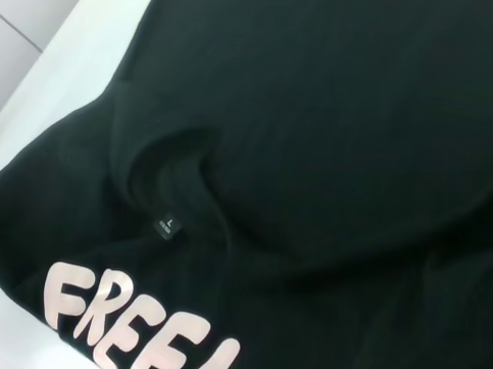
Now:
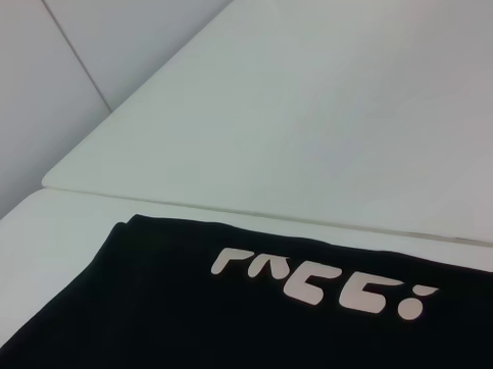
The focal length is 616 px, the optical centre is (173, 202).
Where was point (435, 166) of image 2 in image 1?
out of view
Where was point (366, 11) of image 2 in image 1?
out of view
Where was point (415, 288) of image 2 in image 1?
out of view
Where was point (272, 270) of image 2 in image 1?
out of view
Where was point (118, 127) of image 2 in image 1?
out of view
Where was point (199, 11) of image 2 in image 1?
out of view
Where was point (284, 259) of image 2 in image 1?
out of view
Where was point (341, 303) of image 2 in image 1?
out of view
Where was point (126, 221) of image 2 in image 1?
out of view
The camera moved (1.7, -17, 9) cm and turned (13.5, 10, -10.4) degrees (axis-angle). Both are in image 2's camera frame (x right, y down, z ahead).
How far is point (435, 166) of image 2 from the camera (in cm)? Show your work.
In image 1: out of view, so can't triangulate
Estimated depth ≈ 46.1 cm
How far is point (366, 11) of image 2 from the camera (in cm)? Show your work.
In image 1: out of view, so can't triangulate
Estimated depth ≈ 74.1 cm
